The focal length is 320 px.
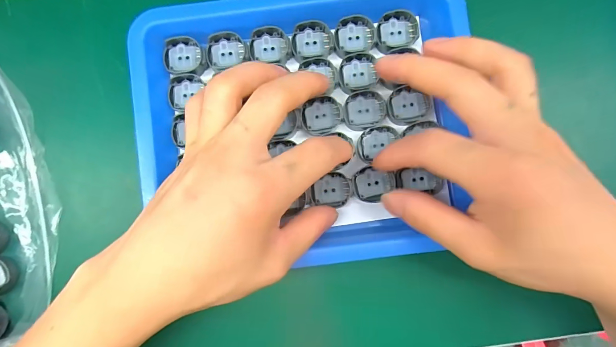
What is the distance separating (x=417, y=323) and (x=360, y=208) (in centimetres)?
11.1

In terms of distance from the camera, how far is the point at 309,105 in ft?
0.712

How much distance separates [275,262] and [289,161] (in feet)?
0.170

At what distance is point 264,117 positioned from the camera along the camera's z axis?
15.5 centimetres

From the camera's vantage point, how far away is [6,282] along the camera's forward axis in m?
0.214

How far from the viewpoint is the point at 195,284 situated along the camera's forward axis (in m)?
0.141

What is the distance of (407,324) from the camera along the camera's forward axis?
255 millimetres

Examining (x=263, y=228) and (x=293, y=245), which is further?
(x=293, y=245)

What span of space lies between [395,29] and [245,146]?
14.4 centimetres

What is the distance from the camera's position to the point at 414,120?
0.218 meters

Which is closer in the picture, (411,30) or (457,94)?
(457,94)

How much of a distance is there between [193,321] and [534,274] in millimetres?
232

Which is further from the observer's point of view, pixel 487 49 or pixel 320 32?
pixel 320 32

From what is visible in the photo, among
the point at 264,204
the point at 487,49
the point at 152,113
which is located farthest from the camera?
the point at 152,113

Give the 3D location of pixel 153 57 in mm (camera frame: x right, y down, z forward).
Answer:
(-102, -76, 209)

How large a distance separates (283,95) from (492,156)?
10.0 centimetres

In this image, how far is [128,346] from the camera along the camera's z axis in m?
0.143

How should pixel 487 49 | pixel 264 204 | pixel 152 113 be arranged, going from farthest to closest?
pixel 152 113, pixel 487 49, pixel 264 204

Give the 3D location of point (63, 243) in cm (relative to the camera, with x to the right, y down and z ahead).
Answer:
(-16.7, 4.8, 21.7)

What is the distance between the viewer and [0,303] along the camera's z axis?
8.65 inches

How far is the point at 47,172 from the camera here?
217 millimetres

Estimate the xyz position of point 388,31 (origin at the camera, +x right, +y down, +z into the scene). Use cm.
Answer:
(5.6, -9.8, 21.9)

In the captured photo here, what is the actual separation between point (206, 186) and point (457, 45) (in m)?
0.149
